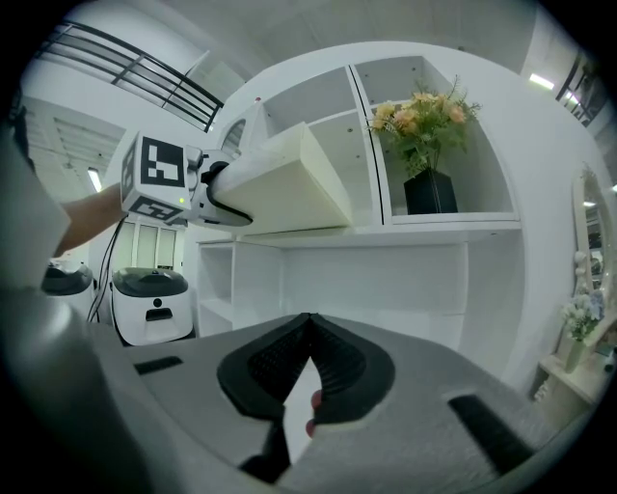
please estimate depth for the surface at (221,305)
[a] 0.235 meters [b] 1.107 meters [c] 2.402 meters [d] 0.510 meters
[d]
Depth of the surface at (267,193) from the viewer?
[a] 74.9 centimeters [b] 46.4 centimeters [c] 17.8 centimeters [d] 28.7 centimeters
[c]
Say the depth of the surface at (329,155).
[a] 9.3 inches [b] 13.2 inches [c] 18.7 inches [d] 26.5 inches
[c]
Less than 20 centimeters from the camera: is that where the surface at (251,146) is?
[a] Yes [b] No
[b]
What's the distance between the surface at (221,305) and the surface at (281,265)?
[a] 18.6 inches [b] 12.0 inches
[b]
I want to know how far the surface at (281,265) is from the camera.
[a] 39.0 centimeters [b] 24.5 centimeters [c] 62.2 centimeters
[c]
